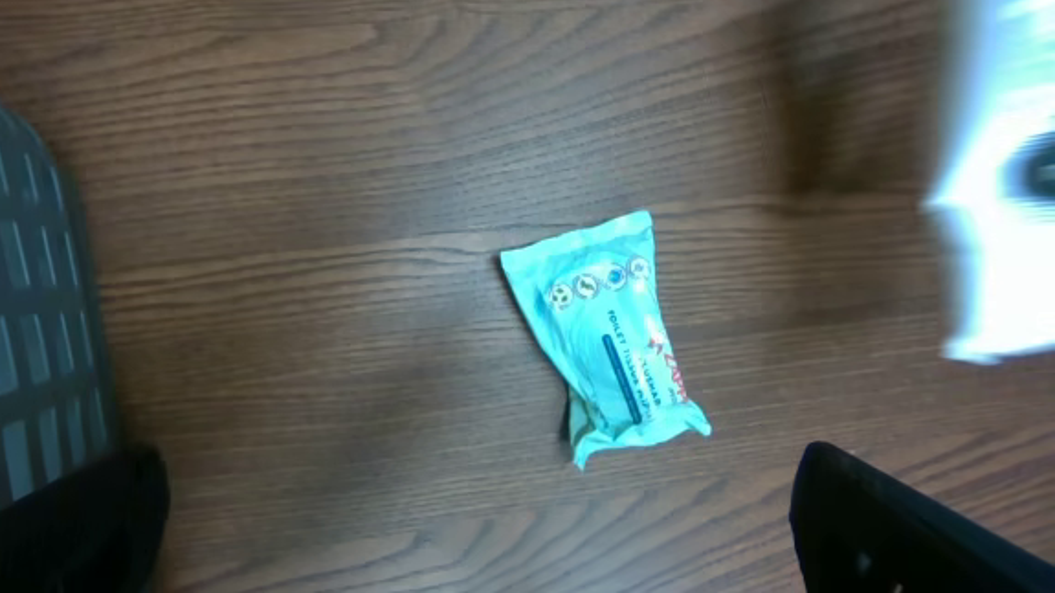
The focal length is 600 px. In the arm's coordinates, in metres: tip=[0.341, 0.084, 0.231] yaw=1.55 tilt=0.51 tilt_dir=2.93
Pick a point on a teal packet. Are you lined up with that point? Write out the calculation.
Teal packet: at (580, 274)
Spot straight below the gripper: (421, 343)
Error right in the image ≈ 0.085 m
Error up in the image ≈ 0.040 m
Image right, in the arm's axes = (cos(yaw), sin(yaw)) = (cos(1.55), sin(1.55)) = (0.021, 1.000)
Image up, in the arm's axes = (-sin(yaw), cos(yaw)) = (-1.000, 0.021)
Move = error right · image right + error up · image up = 0.085 · (0.021, 1.000) + 0.040 · (-1.000, 0.021) = (-0.038, 0.086) m
Goal = tip + move = (0.341, 0.084) + (-0.038, 0.086) = (0.303, 0.170) m
Length of the move = √((-0.038)² + 0.086²) = 0.094 m
Lined up (within 0.02 m)? 0.094 ≥ 0.02, so no
